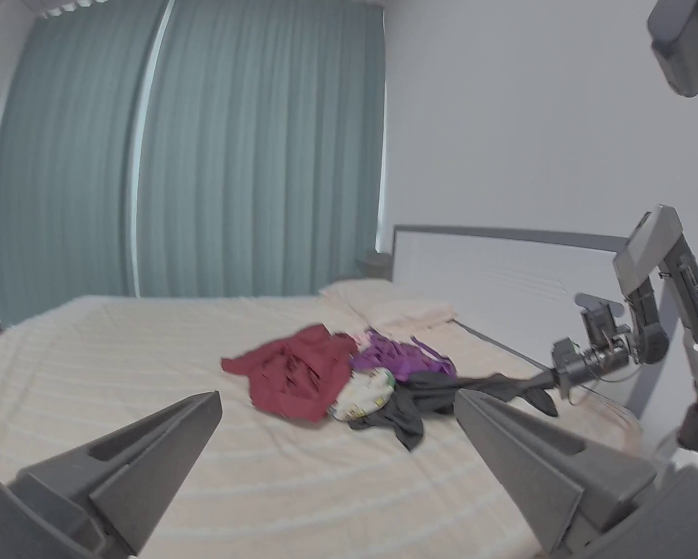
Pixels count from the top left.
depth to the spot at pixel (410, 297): 1.23 m
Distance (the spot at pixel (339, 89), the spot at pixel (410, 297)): 1.61 m
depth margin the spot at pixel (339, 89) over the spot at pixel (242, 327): 0.64 m
